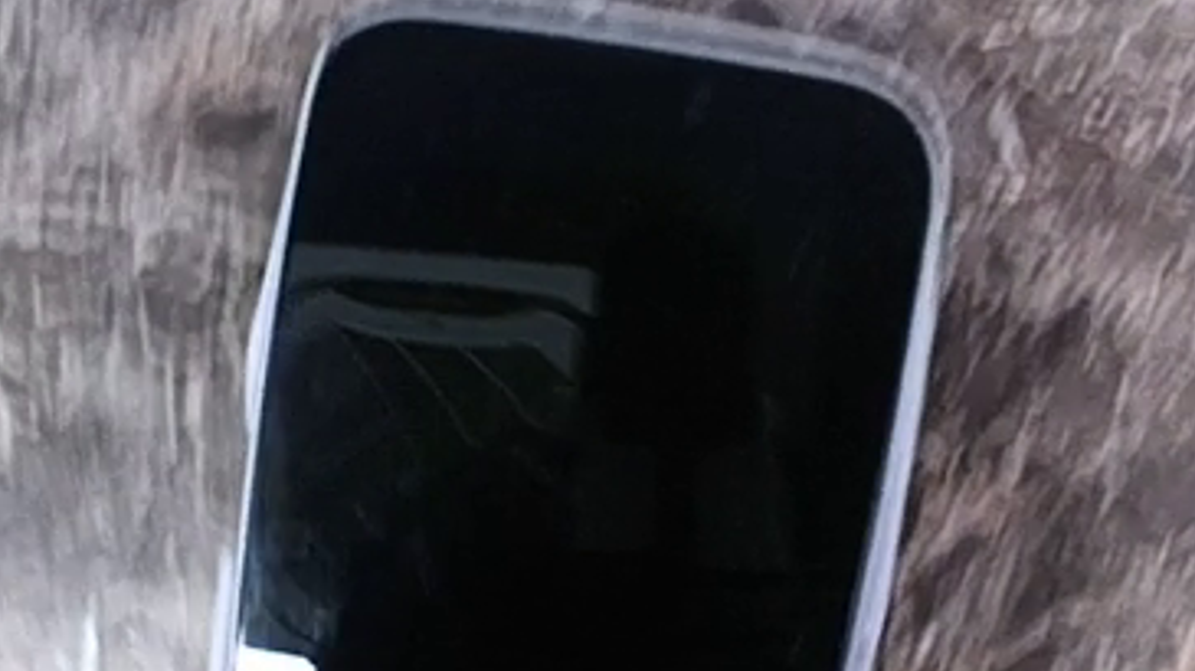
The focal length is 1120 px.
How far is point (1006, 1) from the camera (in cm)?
13.7
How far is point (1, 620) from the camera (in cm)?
13.9
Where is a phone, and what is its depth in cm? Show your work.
Position in the image: (597, 312)
Edge pixels: (240, 542), (875, 635)
Size in the image = √((875 - 240)² + (635 - 542)²) = 642 px
Real size ≈ 8.0 cm
Depth = focal length · real size / size in the image = 1120 · 8.0 / 642 = 14.0 cm
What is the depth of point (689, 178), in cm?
13.0
